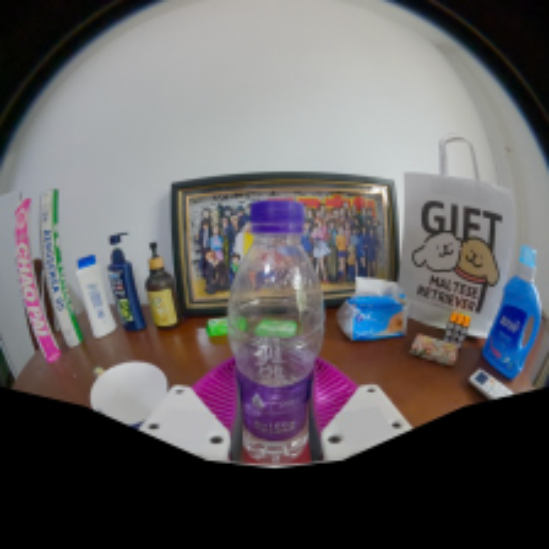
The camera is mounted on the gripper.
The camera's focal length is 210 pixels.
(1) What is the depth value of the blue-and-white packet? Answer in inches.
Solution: 15.2 inches
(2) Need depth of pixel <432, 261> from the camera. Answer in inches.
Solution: 14.9 inches
